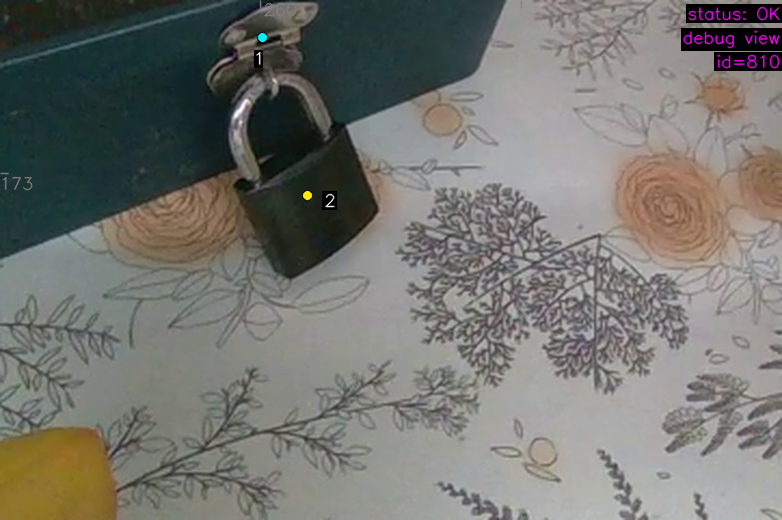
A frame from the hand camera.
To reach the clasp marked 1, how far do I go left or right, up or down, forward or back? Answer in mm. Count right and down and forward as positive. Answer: (-57, -14, 108)
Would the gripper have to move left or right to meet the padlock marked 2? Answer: left
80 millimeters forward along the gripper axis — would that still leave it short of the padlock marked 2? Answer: Yes
